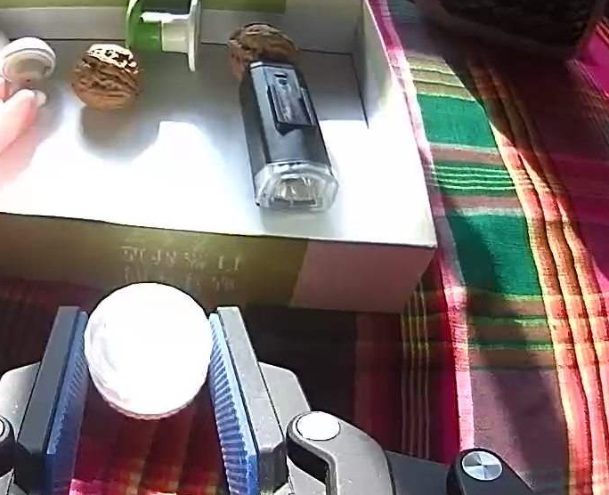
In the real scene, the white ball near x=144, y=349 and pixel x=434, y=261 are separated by 11.8 cm, point to point.
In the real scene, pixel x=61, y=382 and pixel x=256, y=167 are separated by 12.1 cm, point to point.
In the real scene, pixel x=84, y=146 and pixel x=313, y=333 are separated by 11.5 cm, point to point.
